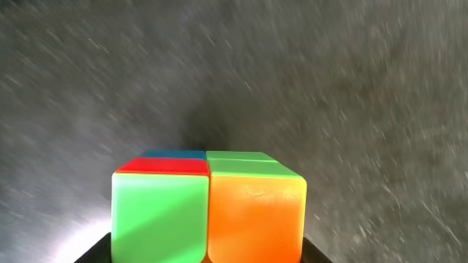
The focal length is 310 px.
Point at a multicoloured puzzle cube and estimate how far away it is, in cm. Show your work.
Location: (208, 205)
Opposite edges: (112, 231), (302, 231)
Size in pixels = 302 - 112 = 190 px
Actual size: about 5.1 cm
Distance from the camera = focal length * actual size / size in pixels = 310 * 5.1 / 190 = 8.3 cm
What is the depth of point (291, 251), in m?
0.08
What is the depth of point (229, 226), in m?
0.08
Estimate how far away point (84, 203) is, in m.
0.17
